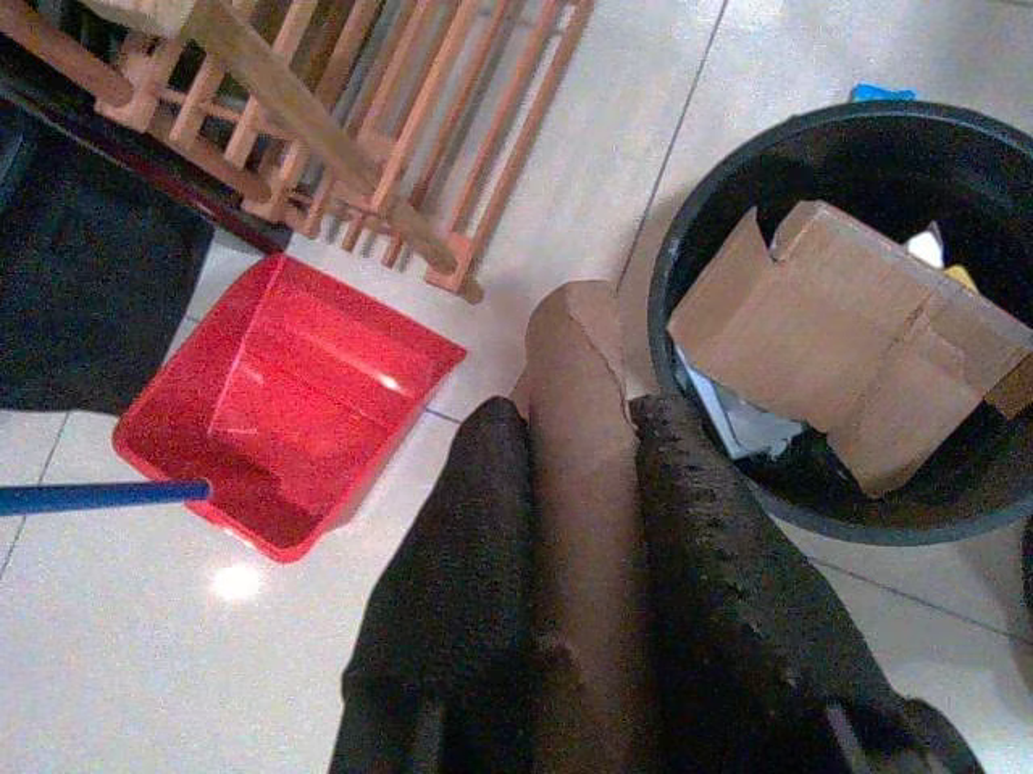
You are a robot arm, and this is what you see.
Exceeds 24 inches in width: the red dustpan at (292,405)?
No.
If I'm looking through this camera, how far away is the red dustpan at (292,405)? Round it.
About 29 inches.
